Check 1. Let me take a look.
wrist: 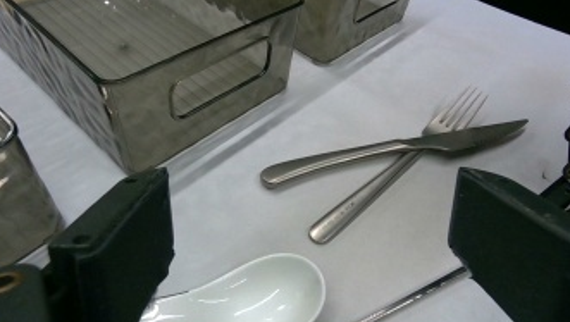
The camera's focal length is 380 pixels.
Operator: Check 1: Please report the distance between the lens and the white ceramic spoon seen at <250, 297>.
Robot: 7.6 in or so.
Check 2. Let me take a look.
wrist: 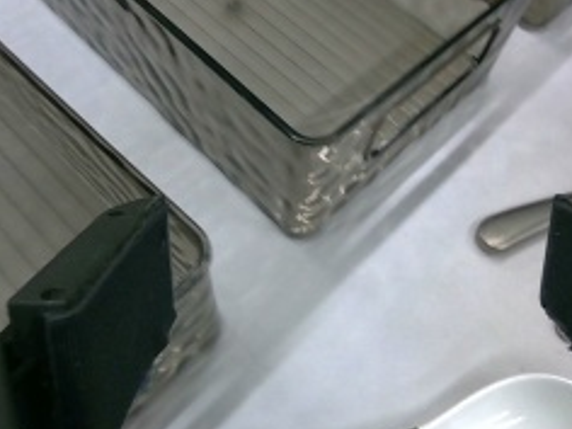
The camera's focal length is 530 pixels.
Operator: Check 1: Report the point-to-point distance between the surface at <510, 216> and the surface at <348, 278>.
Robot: My estimate is 5.7 in.
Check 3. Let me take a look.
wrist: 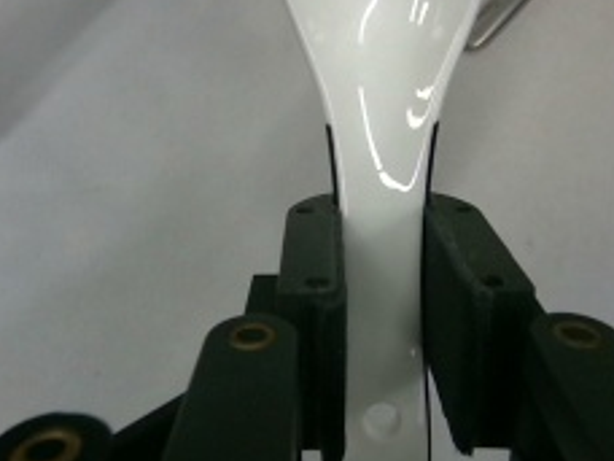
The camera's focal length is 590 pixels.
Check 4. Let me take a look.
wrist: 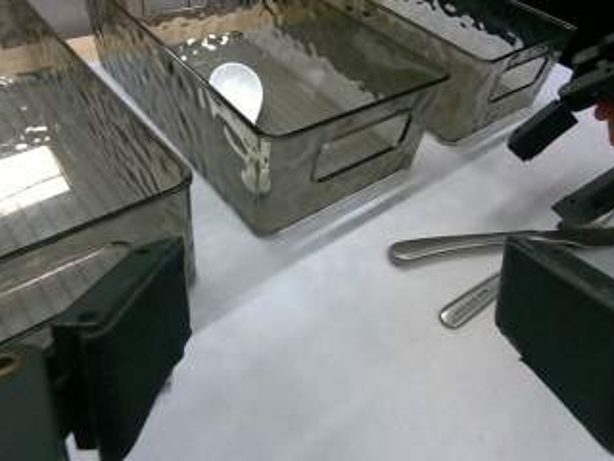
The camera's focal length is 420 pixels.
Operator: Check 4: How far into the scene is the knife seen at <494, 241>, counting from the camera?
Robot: The depth is 11.0 in.
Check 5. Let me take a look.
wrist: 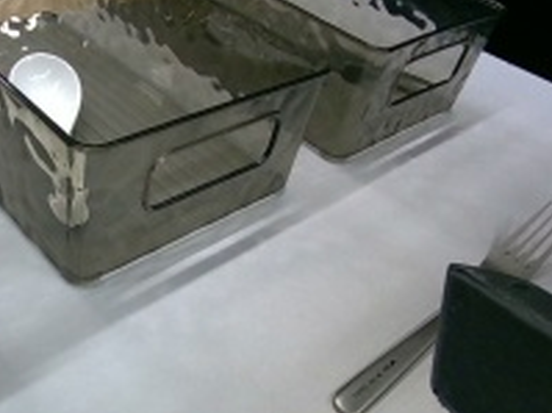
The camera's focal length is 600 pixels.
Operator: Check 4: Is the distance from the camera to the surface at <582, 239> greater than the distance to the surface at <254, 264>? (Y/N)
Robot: Y.
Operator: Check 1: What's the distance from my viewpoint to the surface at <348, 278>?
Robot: 8.3 in.
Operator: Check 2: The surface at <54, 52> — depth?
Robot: Approximately 10.9 in.
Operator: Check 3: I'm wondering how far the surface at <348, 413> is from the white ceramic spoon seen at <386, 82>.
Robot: I'd say 2.0 in.
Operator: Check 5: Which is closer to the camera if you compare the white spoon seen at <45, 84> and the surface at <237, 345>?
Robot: Looks like the surface at <237, 345>.
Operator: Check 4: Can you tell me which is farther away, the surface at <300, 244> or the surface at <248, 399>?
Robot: The surface at <300, 244> lies farther out.
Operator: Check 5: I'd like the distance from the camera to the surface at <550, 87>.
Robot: The surface at <550, 87> sits about 22.6 in away.
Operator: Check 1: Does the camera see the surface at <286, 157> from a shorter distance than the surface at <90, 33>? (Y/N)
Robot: Y.
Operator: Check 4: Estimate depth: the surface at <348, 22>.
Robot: I'd estimate 12.8 in.
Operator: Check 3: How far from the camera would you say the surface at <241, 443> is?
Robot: I'd say 2.1 in.
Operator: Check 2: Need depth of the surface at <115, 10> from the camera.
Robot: Close to 8.4 in.
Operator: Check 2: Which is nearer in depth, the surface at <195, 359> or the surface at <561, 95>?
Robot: The surface at <195, 359>, I think.
